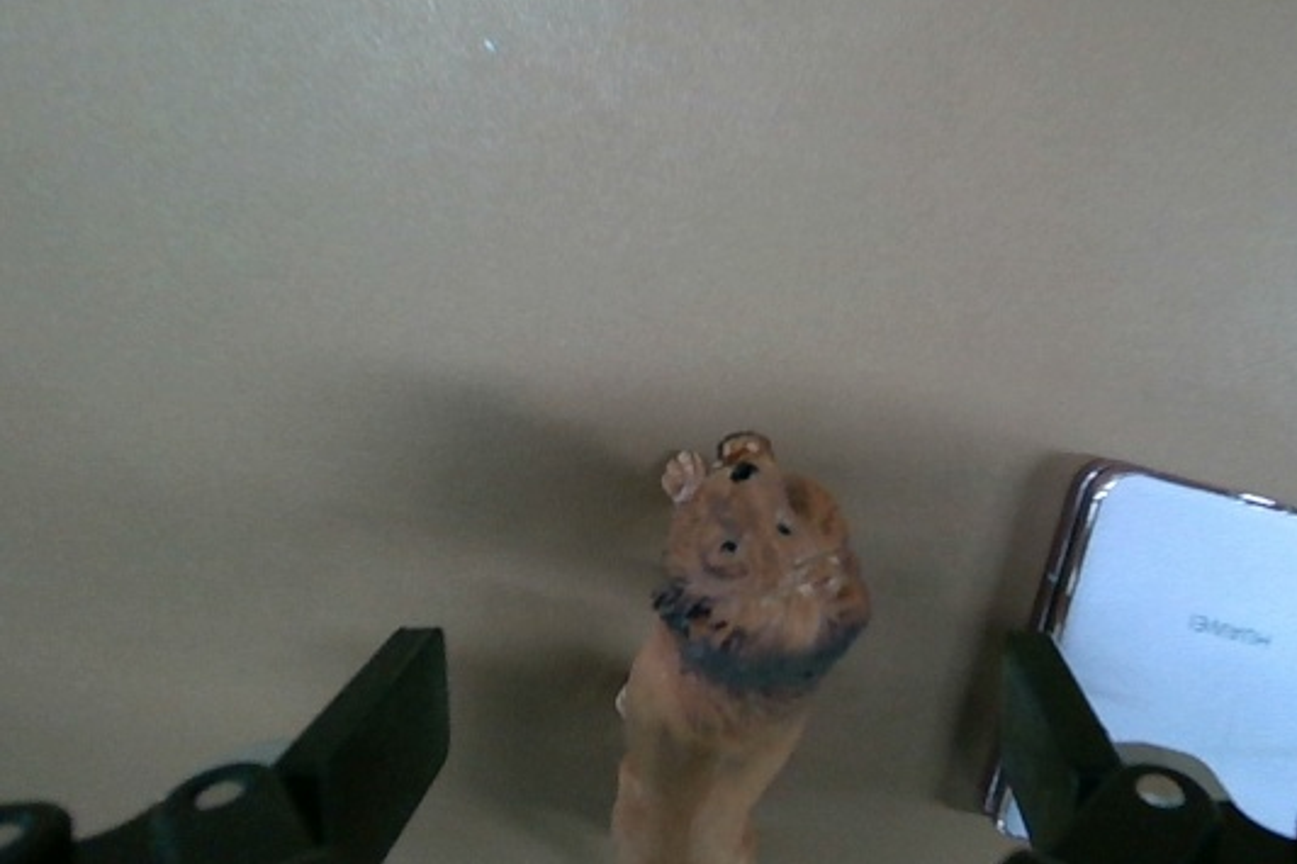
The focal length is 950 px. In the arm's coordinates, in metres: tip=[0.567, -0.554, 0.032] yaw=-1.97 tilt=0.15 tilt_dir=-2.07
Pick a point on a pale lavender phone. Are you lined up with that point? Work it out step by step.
Pale lavender phone: pixel (1217, 638)
Going straight down, the gripper lands at: (727, 651)
Error right in the image ≈ 0.107 m
Error up in the image ≈ -0.018 m
Image right, in the arm's axes = (cos(yaw), sin(yaw)) = (cos(-1.97), sin(-1.97)) = (-0.389, -0.921)
Image up, in the arm's axes = (-sin(yaw), cos(yaw)) = (0.921, -0.389)
Move = error right × image right + error up × image up = 0.107 × (-0.389, -0.921) + (-0.018) × (0.921, -0.389) = (-0.058, -0.092) m
New position = tip + move = (0.567, -0.554) + (-0.058, -0.092) = (0.509, -0.646) m
Length of the move = √((-0.058)² + (-0.092)²) = 0.109 m
Lined up (within 0.02 m)? 0.109 ≥ 0.02, so no
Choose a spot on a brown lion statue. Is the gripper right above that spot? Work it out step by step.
Brown lion statue: pixel (743, 638)
Going straight down, the gripper lands at: (727, 651)
Error right in the image ≈ 0.001 m
Error up in the image ≈ 0.015 m
Image right, in the arm's axes = (cos(yaw), sin(yaw)) = (cos(-1.97), sin(-1.97)) = (-0.389, -0.921)
Image up, in the arm's axes = (-sin(yaw), cos(yaw)) = (0.921, -0.389)
Move = error right × image right + error up × image up = 0.001 × (-0.389, -0.921) + 0.015 × (0.921, -0.389) = (0.013, -0.007) m
New position = tip + move = (0.567, -0.554) + (0.013, -0.007) = (0.580, -0.561) m
Length of the move = √(0.013² + (-0.007)²) = 0.015 m
Lined up (within 0.02 m)? 0.015 < 0.02, so yes
